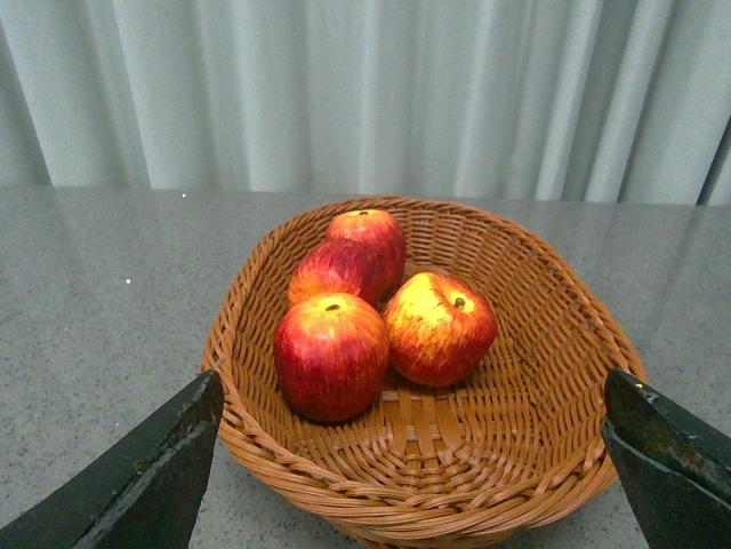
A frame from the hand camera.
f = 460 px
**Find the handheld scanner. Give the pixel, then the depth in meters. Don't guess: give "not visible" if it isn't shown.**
not visible

**At which pixel can you see a wicker basket, and how far away, in meters? Don't guess: give "not visible" if it isn't shown.**
(548, 458), 0.239m

